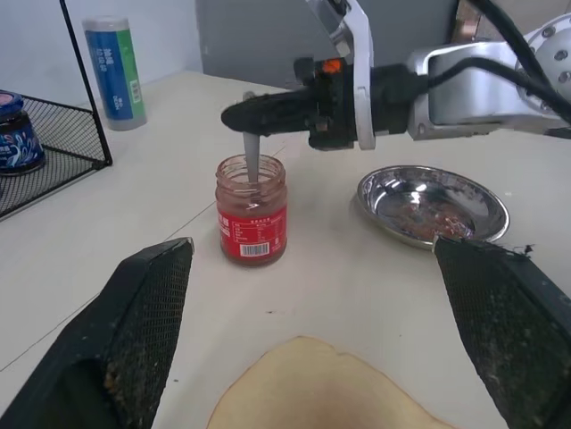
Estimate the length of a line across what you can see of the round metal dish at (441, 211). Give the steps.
Real span ≈ 13.8 cm
Edge pixels: (356, 190), (508, 228)
Span in pixels = √((508 - 356)² + (228 - 190)²) = 157 px
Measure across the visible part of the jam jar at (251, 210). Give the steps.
Real span ≈ 5.5 cm
Edge pixels: (218, 210), (286, 210)
Span in pixels = 286 - 218 = 68 px
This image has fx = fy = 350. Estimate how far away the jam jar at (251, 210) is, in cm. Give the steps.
Depth = focal length × real span / span in pixels = 350 × 5.5 / 68 = 28.3 cm
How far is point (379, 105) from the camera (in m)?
0.22
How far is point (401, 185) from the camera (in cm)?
38.6
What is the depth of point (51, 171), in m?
0.42
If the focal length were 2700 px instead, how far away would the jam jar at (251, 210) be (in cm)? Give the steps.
Depth = focal length × real span / span in pixels = 2700 × 5.5 / 68 = 218.4 cm
